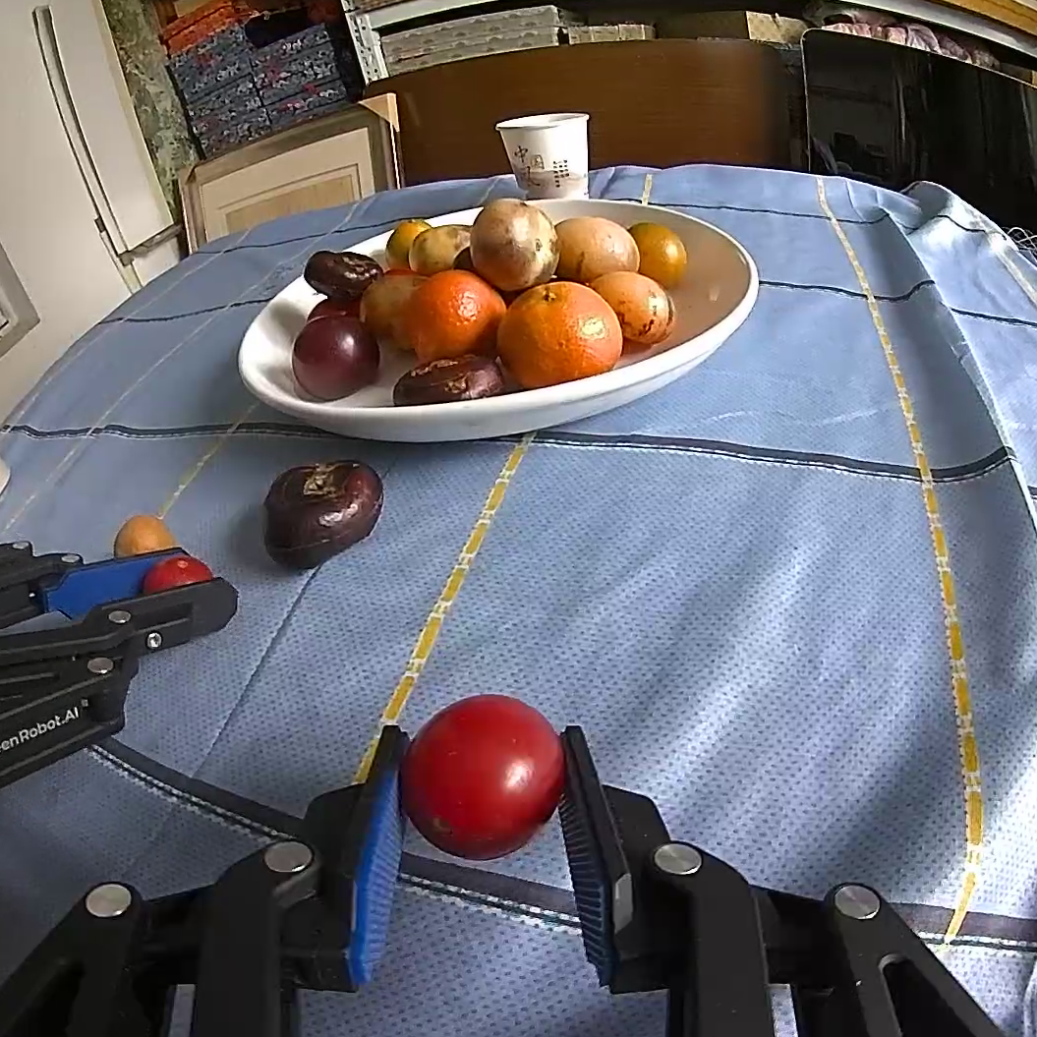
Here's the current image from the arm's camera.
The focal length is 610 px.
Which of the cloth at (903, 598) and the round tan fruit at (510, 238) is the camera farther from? the round tan fruit
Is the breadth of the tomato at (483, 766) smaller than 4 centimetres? yes
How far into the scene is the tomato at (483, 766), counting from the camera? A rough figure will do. 10 centimetres
